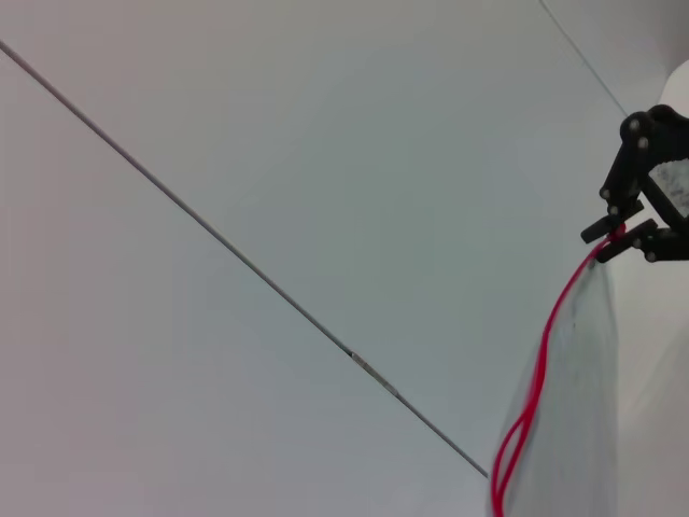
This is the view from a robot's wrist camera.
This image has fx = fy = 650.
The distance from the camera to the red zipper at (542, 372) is 52.8 cm.
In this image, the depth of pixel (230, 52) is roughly 42.6 cm.
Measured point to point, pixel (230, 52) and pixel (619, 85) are 42.7 cm apart.
